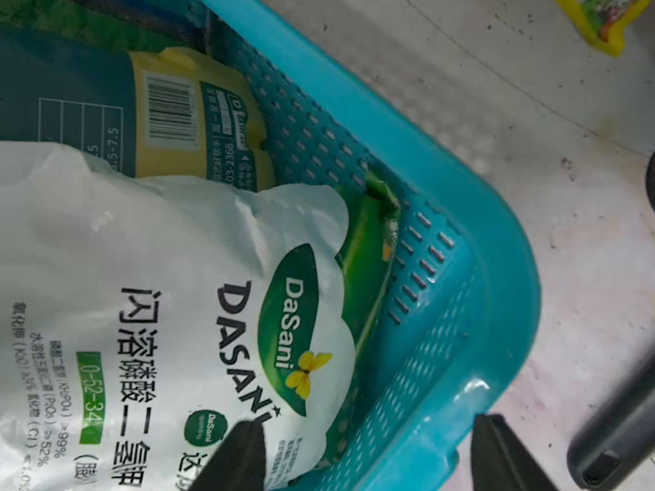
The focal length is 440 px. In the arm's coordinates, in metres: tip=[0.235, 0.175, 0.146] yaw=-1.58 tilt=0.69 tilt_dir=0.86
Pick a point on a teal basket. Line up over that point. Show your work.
Teal basket: at (428, 407)
Spot straight below the gripper: (426, 385)
Error right in the image ≈ 0.001 m
Error up in the image ≈ -0.006 m
Image right, in the arm's axes = (cos(yaw), sin(yaw)) = (cos(-1.58), sin(-1.58)) = (-0.009, -1.000)
Image up, in the arm's axes = (-sin(yaw), cos(yaw)) = (1.000, -0.009)
Move = error right × image right + error up × image up = 0.001 × (-0.009, -1.000) + (-0.006) × (1.000, -0.009) = (-0.006, -0.001) m
Goal = tip + move = (0.235, 0.175) + (-0.006, -0.001) = (0.229, 0.174) m
Distance to move = √((-0.006)² + (-0.001)²) = 0.006 m
Lined up to begin with (within 0.02 m)? 0.006 < 0.02, so yes
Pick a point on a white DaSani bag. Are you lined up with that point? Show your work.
White DaSani bag: at (19, 323)
Spot straight below the gripper: (426, 385)
Error right in the image ≈ -0.129 m
Error up in the image ≈ 0.006 m
Image right, in the arm's axes = (cos(yaw), sin(yaw)) = (cos(-1.58), sin(-1.58)) = (-0.009, -1.000)
Image up, in the arm's axes = (-sin(yaw), cos(yaw)) = (1.000, -0.009)
Move = error right × image right + error up × image up = -0.129 × (-0.009, -1.000) + 0.006 × (1.000, -0.009) = (0.007, 0.129) m
Goal = tip + move = (0.235, 0.175) + (0.007, 0.129) = (0.242, 0.304) m
Distance to move = √(0.007² + 0.129²) = 0.129 m
Lined up (within 0.02 m)? 0.129 ≥ 0.02, so no
